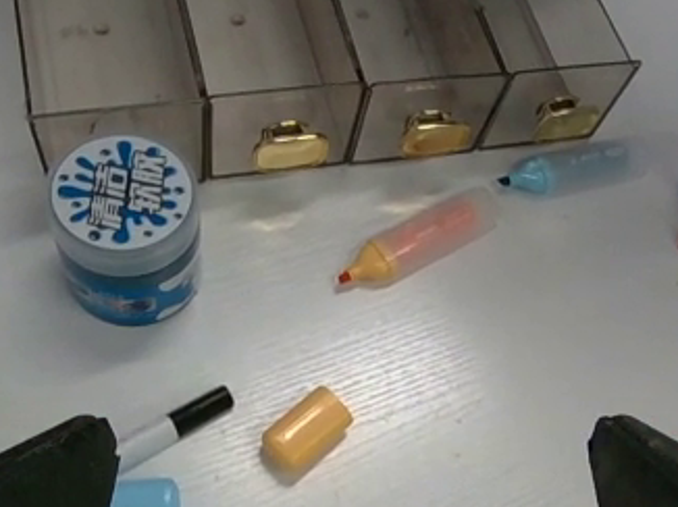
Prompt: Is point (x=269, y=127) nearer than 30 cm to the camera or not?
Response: nope

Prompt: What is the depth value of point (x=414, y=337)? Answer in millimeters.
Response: 416 mm

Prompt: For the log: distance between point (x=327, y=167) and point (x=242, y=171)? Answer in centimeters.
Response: 4.8 cm

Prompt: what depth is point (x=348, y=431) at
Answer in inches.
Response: 15.2 in

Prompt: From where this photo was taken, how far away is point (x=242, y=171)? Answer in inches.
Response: 17.6 in

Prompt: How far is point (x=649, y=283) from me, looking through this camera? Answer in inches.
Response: 18.0 in

